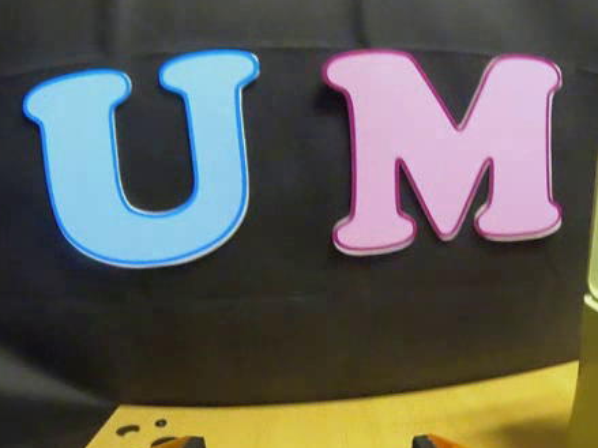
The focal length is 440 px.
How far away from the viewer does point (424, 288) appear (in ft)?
1.33

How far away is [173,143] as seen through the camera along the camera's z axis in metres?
0.35

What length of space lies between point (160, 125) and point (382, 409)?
1.280 ft

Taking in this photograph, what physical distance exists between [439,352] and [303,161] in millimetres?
268

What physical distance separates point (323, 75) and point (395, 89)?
2.47 inches

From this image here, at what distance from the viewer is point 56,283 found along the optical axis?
380 millimetres

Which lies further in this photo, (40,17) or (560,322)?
(560,322)

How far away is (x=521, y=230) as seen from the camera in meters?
0.38

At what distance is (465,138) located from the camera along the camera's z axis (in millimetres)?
361

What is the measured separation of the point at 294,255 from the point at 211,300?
9.4 cm

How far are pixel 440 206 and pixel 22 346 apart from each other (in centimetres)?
46.2

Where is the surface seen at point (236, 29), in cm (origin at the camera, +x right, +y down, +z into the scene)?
(-5.2, -18.4, 32.8)

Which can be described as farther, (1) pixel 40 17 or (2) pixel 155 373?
(2) pixel 155 373

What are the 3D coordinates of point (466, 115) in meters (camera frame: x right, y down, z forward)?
(0.149, -0.112, 0.358)

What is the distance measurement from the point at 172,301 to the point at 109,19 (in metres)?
0.30

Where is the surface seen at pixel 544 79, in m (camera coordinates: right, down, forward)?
(0.234, -0.161, 0.351)

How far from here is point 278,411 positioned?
0.44 metres

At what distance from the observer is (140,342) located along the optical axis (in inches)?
16.26

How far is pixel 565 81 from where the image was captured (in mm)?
351

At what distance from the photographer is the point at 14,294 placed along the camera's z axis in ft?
1.24
